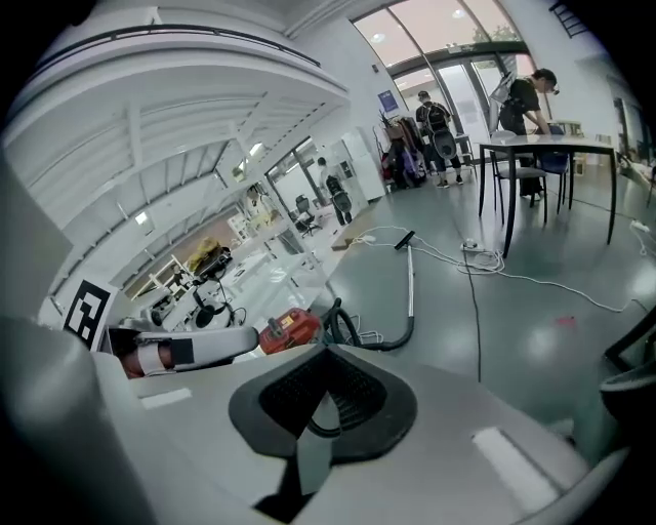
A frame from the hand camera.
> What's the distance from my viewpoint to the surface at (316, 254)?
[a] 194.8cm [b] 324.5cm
b
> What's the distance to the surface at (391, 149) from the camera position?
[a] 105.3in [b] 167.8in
a
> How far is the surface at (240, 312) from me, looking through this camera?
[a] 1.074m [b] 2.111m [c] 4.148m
a
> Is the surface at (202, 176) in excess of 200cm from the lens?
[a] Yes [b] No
b
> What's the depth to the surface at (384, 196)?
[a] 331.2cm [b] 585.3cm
a
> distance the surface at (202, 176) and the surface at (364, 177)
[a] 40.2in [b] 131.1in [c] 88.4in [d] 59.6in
b
